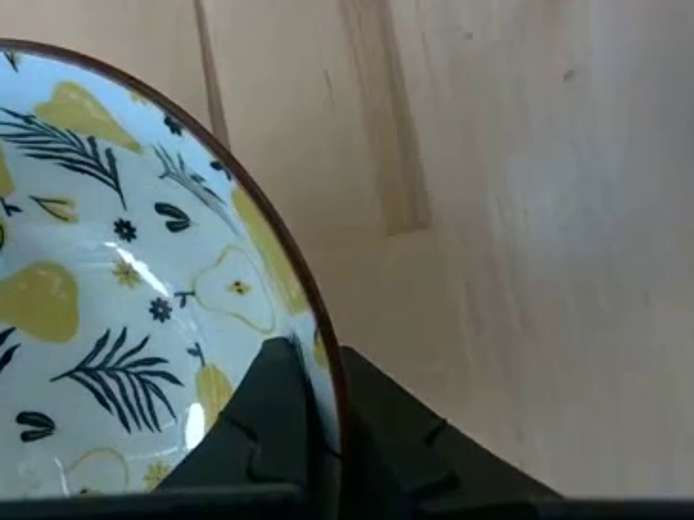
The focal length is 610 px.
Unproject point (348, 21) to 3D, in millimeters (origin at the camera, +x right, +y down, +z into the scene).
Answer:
(0, -56, 144)

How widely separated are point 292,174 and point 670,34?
85mm

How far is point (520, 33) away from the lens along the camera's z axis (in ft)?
0.46

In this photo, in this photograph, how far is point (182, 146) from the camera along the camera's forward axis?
0.09m

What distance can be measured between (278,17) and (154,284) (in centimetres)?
7.1

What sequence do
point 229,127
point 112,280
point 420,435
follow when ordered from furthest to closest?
1. point 229,127
2. point 112,280
3. point 420,435

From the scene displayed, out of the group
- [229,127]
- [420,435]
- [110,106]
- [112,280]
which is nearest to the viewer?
[420,435]

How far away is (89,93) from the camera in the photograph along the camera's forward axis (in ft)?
0.31

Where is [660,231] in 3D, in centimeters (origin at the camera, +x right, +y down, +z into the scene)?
(6.5, -0.6, 13.8)

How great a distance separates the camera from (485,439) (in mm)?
144

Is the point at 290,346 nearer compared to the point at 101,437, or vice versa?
the point at 290,346

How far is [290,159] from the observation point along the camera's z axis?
147mm

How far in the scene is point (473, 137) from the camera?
0.466 ft

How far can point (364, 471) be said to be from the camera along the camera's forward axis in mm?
76

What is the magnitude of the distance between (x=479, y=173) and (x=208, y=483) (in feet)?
0.34

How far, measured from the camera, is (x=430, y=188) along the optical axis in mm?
143

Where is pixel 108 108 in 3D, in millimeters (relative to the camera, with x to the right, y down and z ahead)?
(-39, -24, 95)

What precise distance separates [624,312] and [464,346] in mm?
34

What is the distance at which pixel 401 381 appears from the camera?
0.477 ft

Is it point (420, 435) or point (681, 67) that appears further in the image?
point (681, 67)

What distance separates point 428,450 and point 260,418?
0.066ft

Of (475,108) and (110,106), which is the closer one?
(110,106)

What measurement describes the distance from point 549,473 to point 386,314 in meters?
0.05
